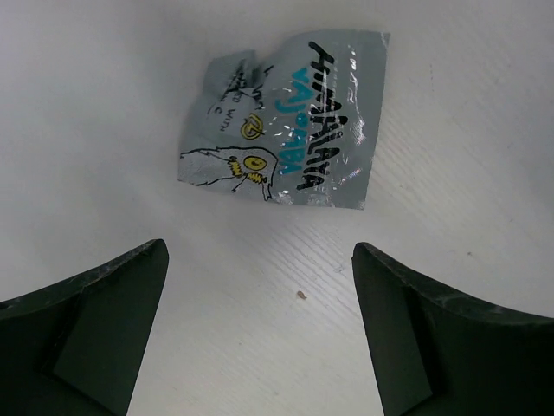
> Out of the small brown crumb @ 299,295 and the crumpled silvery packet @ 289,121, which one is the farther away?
the small brown crumb
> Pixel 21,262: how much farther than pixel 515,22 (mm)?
55 millimetres
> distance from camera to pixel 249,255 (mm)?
205 millimetres
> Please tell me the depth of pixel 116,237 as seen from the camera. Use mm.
208 millimetres
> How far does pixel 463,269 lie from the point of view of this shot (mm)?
200 millimetres
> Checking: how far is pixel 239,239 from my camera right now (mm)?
203 millimetres
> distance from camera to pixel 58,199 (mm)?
203 millimetres
